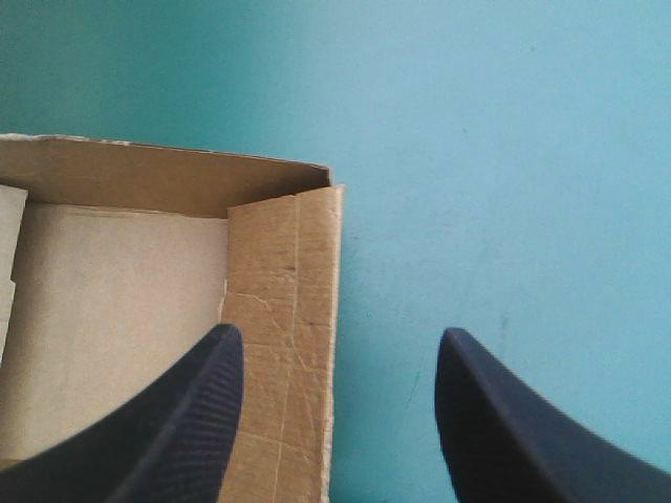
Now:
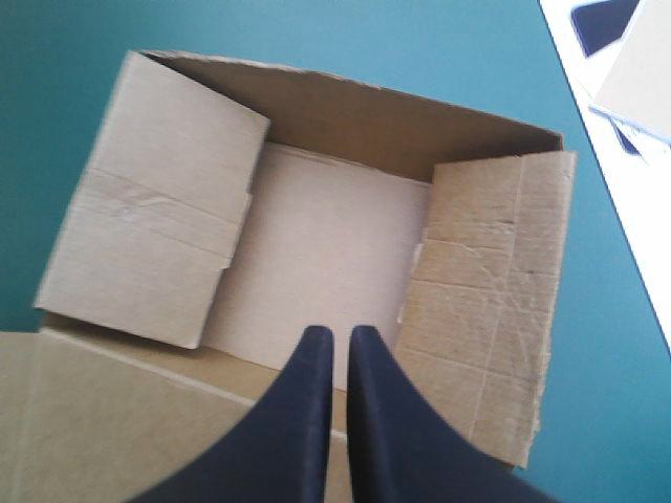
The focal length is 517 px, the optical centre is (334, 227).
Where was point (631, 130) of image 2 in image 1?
out of view
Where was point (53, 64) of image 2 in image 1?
out of view
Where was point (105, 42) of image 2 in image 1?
out of view
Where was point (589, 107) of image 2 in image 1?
out of view
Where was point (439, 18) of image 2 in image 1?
out of view
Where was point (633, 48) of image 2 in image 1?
out of view
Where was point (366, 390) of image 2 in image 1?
on the gripper
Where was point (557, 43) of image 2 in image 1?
out of view
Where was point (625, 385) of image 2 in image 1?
out of view
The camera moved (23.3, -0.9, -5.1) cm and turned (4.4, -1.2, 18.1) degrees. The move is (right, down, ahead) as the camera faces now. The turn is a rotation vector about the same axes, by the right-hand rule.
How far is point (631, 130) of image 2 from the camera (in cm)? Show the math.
Same point in image 1: out of view, so can't triangulate
Depth ≈ 40.2 cm
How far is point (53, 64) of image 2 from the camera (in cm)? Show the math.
Same point in image 1: out of view, so can't triangulate
Depth ≈ 47.8 cm
